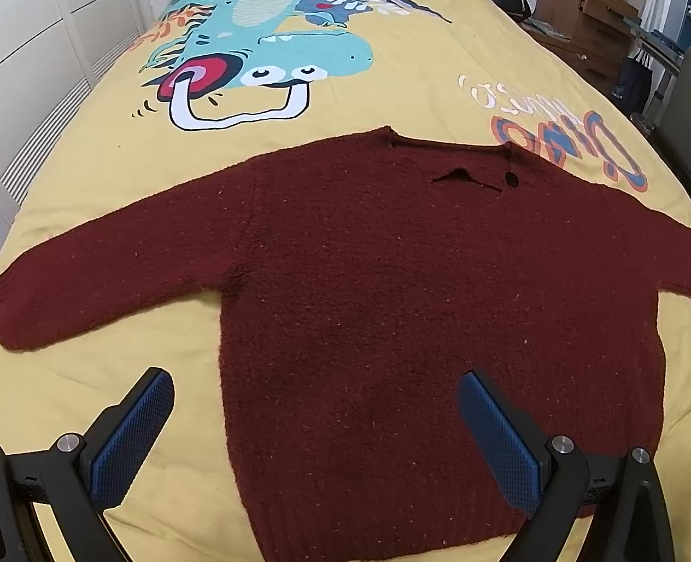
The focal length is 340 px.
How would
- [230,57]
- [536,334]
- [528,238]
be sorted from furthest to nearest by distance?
[230,57] → [528,238] → [536,334]

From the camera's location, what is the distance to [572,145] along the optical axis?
0.442 meters

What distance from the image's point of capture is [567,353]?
0.888 ft

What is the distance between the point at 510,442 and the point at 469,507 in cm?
20.2

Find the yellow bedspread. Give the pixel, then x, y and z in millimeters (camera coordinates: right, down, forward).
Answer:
[367, 88], at (43, -316, 491)

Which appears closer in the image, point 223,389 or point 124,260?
point 223,389

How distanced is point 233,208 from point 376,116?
255 millimetres

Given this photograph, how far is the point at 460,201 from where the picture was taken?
0.357 metres

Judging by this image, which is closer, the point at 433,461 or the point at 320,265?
the point at 433,461

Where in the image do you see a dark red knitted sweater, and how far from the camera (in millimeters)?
(384, 297), 299 millimeters

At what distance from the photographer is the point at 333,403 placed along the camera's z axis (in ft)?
0.831

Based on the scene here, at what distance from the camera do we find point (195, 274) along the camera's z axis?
29.4 cm

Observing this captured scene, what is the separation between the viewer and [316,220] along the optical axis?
13.22 inches

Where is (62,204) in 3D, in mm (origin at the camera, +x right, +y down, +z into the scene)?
(-434, -116, 374)

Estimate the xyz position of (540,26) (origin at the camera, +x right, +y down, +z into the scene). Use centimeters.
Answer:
(109.3, -132.7, 117.9)

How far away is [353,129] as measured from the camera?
0.428m

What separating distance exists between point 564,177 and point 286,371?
43.1cm

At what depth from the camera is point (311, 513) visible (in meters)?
0.209

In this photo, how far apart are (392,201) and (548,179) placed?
23.2 centimetres
